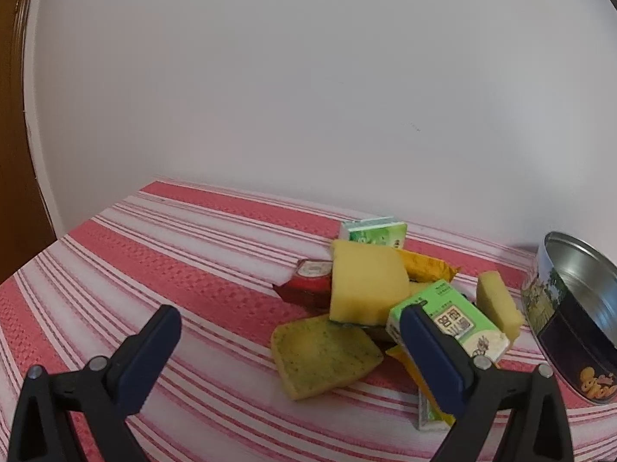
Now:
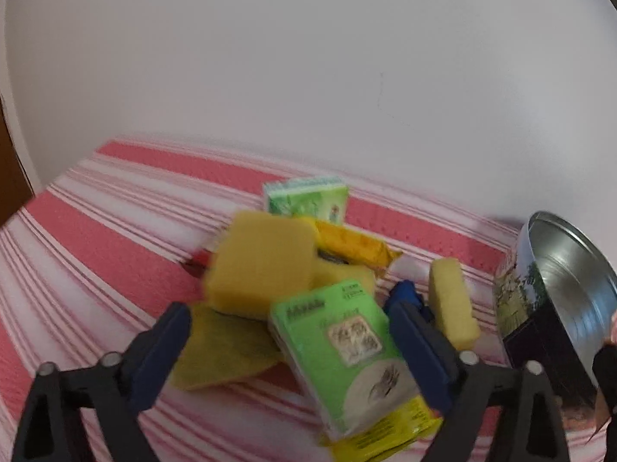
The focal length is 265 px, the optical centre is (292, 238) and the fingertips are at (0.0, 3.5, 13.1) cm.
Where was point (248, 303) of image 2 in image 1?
[368, 309]
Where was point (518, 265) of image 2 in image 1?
[541, 274]
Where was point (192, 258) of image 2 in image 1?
[283, 285]
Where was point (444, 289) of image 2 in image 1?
[491, 292]
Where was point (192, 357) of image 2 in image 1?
[307, 365]
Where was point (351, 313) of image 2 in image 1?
[447, 304]
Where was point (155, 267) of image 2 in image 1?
[240, 295]
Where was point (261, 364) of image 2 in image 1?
[371, 364]
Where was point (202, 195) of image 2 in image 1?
[269, 234]
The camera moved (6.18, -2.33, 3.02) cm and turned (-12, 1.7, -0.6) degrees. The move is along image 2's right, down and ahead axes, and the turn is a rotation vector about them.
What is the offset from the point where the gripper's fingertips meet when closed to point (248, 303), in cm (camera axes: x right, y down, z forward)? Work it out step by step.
Match in image 1: (368, 309)
Lens distortion: small
Corrected for the turn = (368, 309) rotated by (12, -1.7, 0.6) degrees = (357, 252)
Shift in x = 357 - 248 = 109 px
Pixels from centre = 357 - 292 = 65 px
Depth = (focal length · move right - pixels from centre · move ahead) / shift = (265 · 6.18 - 65 · 3.02) / 109 = (1637.7 - 196.3) / 109 = 1441.4 / 109 = 13.2 cm
Right of the camera = (x - centre x) · depth / focal length = (248 - 292) · 13.2 / 265 = -2.2 cm
Down from the camera = (y - centre y) · depth / focal length = (303 - 238) · 13.2 / 265 = 3.2 cm
Offset = (right, down, depth) - fingertips = (-2.2, 3.2, 13.2) - (0.0, 3.5, 13.1) = (-2.2, -0.3, 0.1) cm
Between the fingers? maybe
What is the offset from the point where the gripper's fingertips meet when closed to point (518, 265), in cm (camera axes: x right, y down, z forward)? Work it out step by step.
Match in image 1: (541, 274)
Lens distortion: too large to triangulate
Depth ≈ 17.0 cm
Right of the camera ≈ 20.1 cm
Down from the camera ≈ 2.4 cm
Offset = (right, down, depth) - fingertips = (20.1, 2.4, 17.0) - (0.0, 3.5, 13.1) = (20.1, -1.1, 3.9) cm
Between the fingers? no
